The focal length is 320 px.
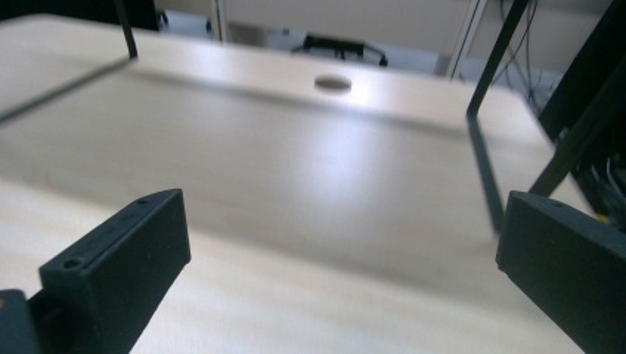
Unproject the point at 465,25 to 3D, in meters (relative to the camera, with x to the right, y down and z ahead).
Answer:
(0.657, -0.647, 1.366)

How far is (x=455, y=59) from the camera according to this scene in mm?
1453

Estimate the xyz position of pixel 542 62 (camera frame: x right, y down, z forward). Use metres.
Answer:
(0.990, -0.491, 1.369)

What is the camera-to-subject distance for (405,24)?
146.3 centimetres

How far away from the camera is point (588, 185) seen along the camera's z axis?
1.18 meters

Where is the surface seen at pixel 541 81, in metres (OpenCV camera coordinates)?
(1.016, -0.422, 1.414)

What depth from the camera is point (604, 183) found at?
1152mm

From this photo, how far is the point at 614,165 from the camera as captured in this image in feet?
3.83

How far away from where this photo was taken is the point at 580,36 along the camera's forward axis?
1287mm

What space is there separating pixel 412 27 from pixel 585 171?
90.7 cm

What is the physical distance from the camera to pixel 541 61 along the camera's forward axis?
1.37 meters

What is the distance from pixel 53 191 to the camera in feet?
0.93

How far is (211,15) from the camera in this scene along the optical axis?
1736 millimetres
